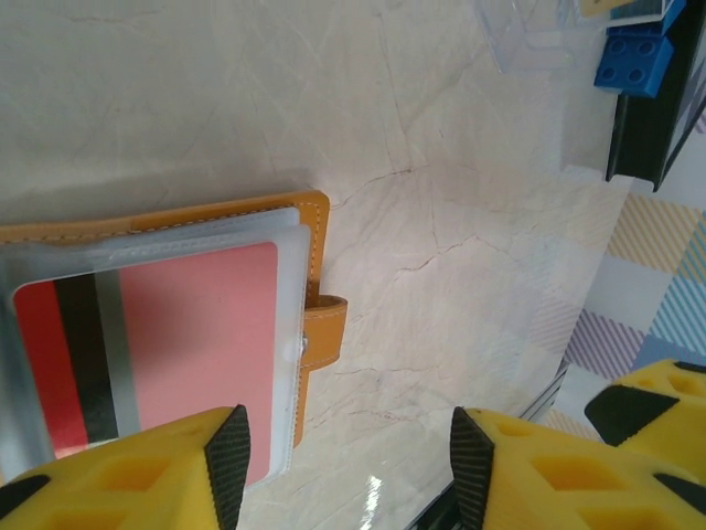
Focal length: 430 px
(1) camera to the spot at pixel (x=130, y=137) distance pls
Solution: 92mm.
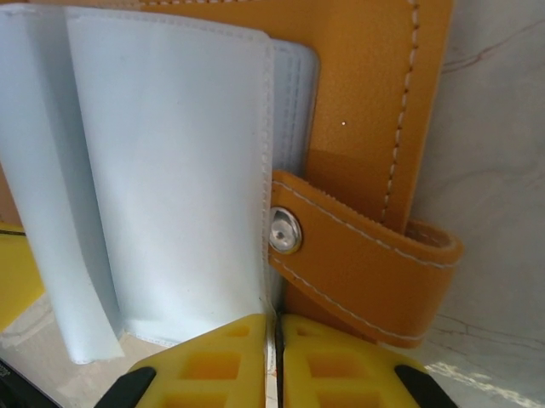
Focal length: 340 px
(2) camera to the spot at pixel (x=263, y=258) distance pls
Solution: 76mm.
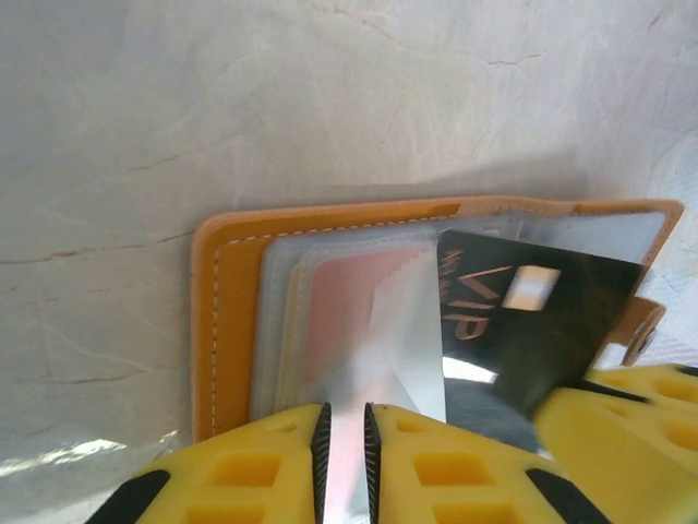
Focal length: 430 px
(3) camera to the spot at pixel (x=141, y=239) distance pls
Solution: 63mm.
